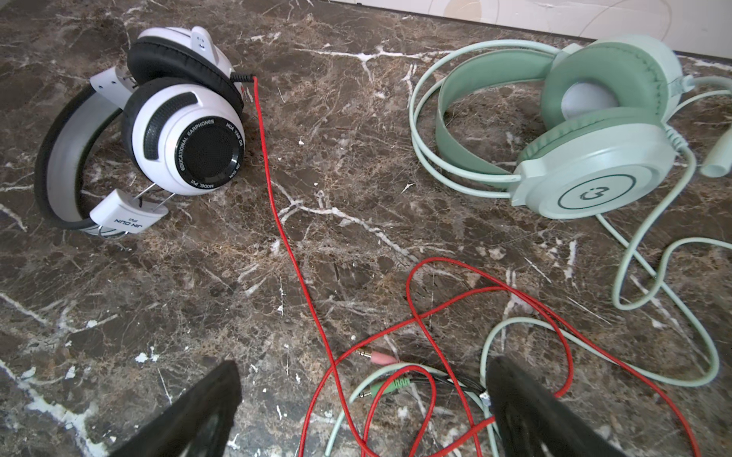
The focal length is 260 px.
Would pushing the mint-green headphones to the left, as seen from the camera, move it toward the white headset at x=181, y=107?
yes

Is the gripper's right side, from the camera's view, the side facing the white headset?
no

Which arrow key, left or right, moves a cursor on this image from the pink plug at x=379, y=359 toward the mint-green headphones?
right

